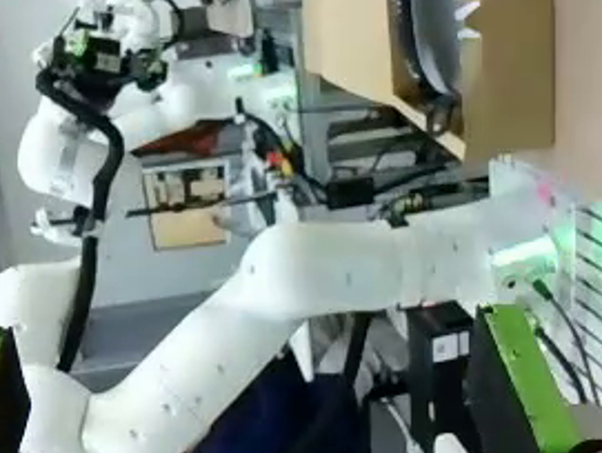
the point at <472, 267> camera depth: 1.0 meters
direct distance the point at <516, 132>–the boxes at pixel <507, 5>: 0.1 meters
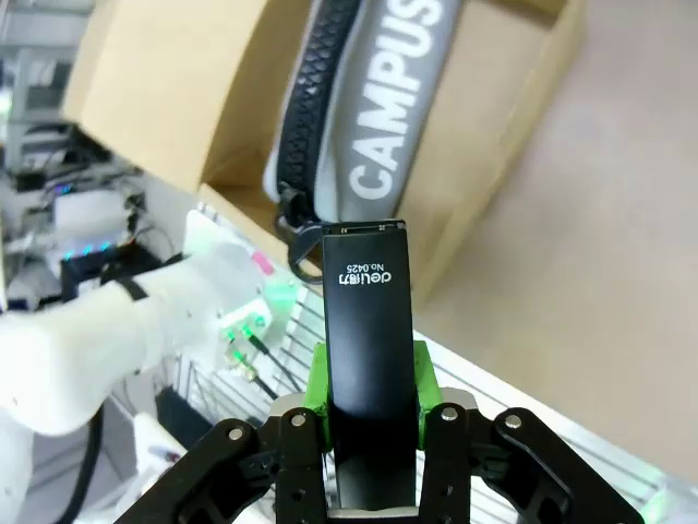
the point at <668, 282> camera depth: 0.2 meters
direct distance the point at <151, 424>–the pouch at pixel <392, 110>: 0.8 meters
